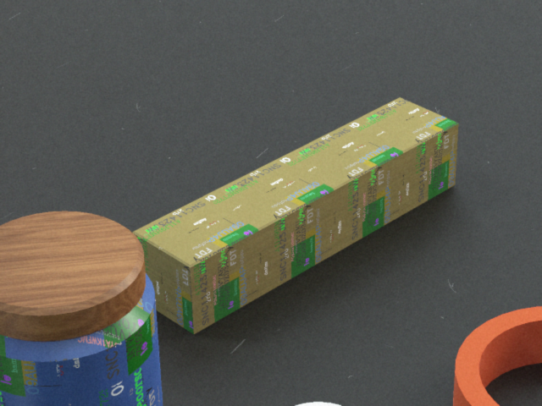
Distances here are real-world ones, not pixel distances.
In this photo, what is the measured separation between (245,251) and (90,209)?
12.5 centimetres

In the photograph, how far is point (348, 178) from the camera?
0.727 m

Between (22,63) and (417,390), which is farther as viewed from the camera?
(22,63)

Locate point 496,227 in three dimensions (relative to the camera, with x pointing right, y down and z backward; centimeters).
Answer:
(11.5, 1.3, -75.9)

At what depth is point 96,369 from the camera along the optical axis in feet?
1.742

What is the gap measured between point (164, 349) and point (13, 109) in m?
0.254

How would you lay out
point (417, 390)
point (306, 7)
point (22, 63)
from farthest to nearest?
1. point (306, 7)
2. point (22, 63)
3. point (417, 390)

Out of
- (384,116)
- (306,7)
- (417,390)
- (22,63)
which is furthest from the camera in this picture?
(306,7)

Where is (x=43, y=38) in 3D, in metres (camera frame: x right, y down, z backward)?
(-0.146, -0.106, -0.956)

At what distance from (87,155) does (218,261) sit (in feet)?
0.582

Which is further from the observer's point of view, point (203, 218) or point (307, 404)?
point (203, 218)

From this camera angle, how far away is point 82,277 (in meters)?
0.533

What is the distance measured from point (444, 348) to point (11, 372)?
225mm

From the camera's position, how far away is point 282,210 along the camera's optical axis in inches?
27.71

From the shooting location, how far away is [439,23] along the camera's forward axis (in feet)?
3.167

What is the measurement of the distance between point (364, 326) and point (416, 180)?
0.107m

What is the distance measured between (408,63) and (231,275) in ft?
0.909

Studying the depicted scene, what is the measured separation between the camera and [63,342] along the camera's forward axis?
20.70 inches

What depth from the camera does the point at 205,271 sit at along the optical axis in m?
0.675

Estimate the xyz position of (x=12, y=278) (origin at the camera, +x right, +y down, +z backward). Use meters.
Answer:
(-0.093, 0.027, -0.533)

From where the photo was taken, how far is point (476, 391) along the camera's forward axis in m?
0.611

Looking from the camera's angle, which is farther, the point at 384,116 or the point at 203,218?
the point at 384,116

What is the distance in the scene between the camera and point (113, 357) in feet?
1.750
